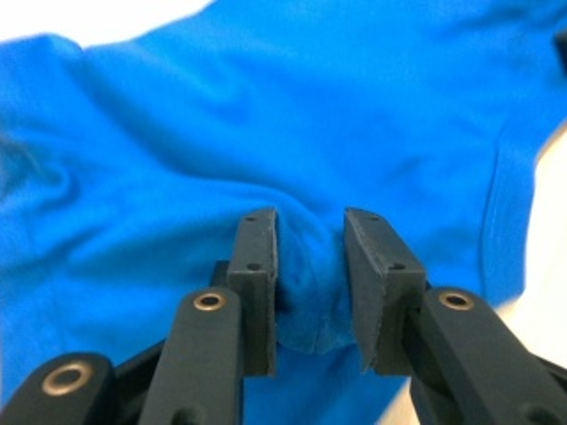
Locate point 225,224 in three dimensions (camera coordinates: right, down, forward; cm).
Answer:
(-1.7, 0.3, 11.6)

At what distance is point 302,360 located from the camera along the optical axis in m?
0.099

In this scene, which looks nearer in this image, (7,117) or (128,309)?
(128,309)

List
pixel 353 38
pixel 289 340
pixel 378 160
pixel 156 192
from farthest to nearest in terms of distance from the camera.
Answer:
pixel 353 38 → pixel 378 160 → pixel 156 192 → pixel 289 340

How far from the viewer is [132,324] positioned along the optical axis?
0.100 metres

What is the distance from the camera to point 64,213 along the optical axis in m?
0.120

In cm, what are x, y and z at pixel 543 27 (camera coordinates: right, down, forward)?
(13.6, -9.7, 20.2)

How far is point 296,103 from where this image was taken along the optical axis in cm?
16.5

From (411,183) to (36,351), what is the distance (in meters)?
0.128

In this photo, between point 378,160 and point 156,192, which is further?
point 378,160

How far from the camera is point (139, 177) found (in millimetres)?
135

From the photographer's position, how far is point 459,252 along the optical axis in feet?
0.401

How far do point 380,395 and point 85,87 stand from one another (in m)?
0.147

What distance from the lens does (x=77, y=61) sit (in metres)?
0.147

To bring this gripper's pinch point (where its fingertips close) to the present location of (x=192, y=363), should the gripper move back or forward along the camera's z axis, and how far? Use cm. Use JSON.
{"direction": "back", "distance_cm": 5.9}

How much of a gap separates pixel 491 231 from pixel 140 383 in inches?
4.41

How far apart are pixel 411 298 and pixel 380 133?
0.101 m

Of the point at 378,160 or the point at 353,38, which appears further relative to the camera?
the point at 353,38

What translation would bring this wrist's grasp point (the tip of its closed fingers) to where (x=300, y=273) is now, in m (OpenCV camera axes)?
(-0.004, 0.008, -0.016)

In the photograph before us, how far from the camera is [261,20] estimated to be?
189 mm

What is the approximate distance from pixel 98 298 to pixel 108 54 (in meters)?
0.103

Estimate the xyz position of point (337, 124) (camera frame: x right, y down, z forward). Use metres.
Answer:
(0.023, -0.037, 0.162)

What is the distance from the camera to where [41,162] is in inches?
5.05

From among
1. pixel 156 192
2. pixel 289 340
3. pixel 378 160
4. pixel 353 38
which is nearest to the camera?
pixel 289 340

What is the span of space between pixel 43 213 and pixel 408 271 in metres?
0.109

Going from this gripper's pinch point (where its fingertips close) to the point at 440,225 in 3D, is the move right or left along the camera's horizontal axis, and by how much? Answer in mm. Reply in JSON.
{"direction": "right", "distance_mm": 42}

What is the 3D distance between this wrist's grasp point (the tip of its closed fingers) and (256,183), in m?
0.034
